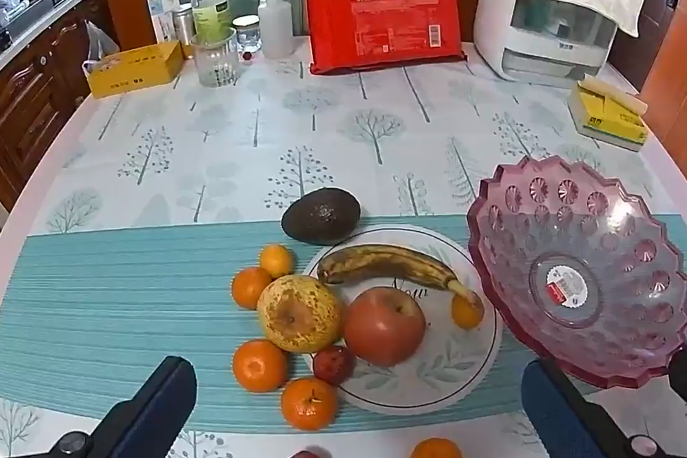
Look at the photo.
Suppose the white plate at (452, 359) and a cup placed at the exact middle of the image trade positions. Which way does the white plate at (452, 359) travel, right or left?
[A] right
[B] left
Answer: B
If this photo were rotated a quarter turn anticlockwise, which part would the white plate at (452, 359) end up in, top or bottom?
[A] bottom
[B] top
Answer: B
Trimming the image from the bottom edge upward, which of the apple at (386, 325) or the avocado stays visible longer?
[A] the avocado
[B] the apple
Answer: A
